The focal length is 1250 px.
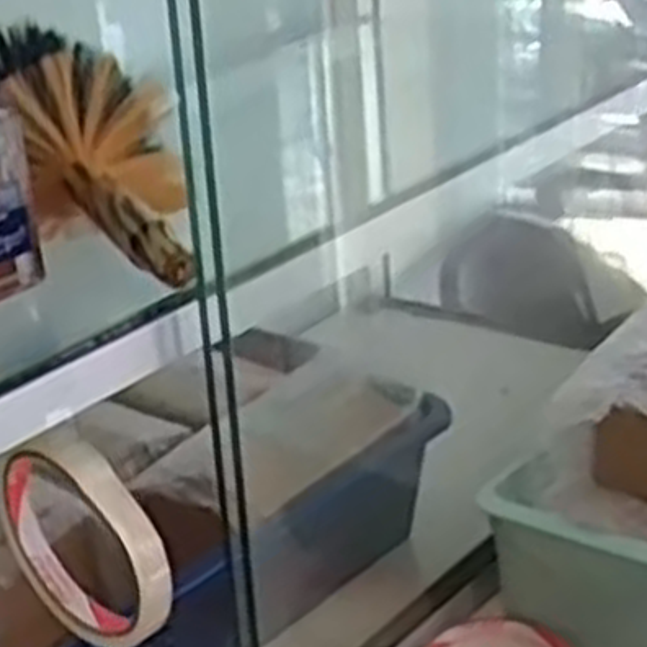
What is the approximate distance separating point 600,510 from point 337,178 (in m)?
0.515

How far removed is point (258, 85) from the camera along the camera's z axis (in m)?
1.087

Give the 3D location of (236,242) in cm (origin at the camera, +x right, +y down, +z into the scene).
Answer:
(-8.0, -7.3, 114.5)

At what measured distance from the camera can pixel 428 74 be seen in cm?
182.1

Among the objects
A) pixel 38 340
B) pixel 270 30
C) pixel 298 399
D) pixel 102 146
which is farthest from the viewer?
pixel 270 30

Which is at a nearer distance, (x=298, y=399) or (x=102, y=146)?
(x=102, y=146)

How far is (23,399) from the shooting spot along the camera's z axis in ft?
1.668

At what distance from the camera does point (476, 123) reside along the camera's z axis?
1904 millimetres

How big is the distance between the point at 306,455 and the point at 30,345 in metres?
0.232

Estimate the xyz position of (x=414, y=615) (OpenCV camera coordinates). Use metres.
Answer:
(0.050, 0.162, 0.695)

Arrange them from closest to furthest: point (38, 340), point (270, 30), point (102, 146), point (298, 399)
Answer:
point (38, 340) → point (102, 146) → point (298, 399) → point (270, 30)

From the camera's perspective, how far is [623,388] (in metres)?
0.621

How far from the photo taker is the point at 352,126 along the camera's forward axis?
3.509 feet

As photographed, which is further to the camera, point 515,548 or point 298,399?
point 298,399

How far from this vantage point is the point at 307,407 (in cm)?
74.9

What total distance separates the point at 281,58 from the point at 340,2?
6.8cm

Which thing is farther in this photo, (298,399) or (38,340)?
(298,399)

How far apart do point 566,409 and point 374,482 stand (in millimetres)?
110

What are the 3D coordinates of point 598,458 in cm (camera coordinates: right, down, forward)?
(15.0, 7.5, 70.0)

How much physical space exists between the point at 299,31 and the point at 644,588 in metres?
0.591

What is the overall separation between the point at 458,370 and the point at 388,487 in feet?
0.948

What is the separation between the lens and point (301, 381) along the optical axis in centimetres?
78.4

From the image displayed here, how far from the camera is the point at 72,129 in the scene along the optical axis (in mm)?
593
